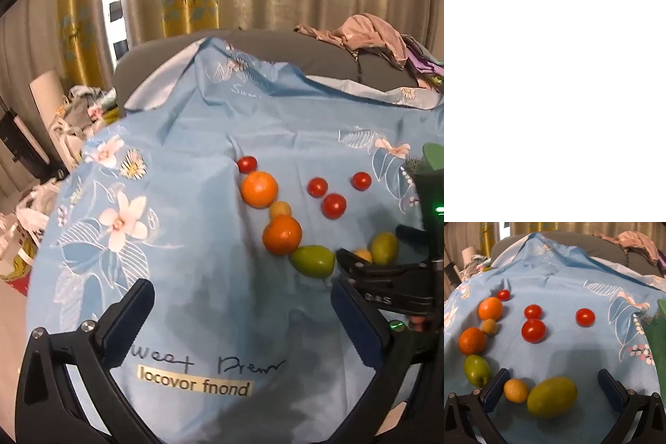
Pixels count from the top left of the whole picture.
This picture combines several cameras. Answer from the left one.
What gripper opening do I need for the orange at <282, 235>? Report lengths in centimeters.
4.1 centimeters
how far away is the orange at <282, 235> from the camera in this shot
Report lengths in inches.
8.1 inches
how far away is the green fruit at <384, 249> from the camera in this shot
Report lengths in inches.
7.4 inches
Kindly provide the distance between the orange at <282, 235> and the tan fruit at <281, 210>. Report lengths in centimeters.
4.2 centimeters
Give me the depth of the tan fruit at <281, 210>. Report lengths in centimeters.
23.7 centimeters
